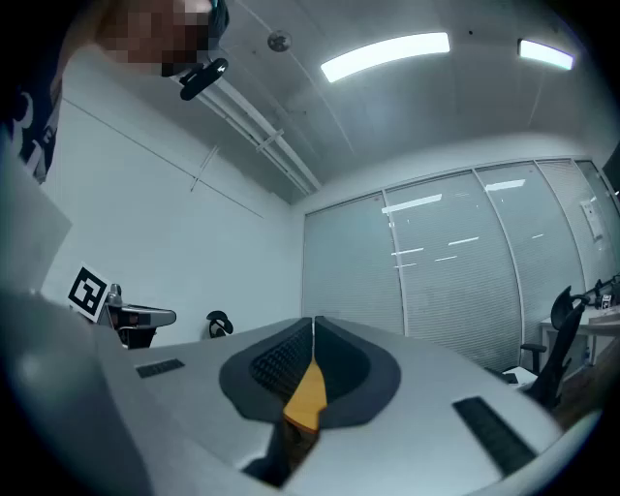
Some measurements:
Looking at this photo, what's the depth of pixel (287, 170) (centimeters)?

176.7 cm.

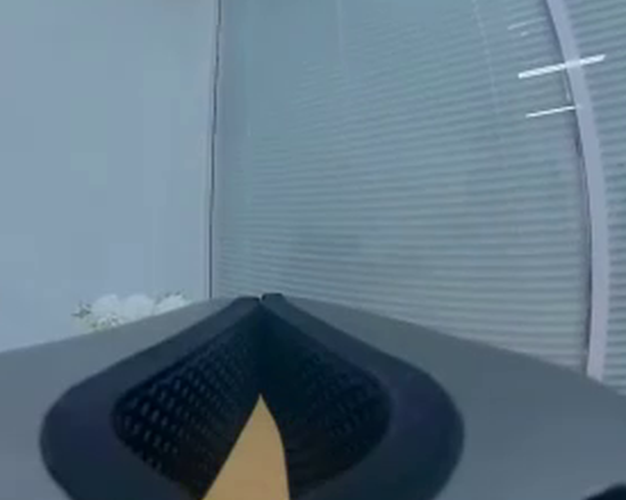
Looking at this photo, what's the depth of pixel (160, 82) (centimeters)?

119.8 cm.

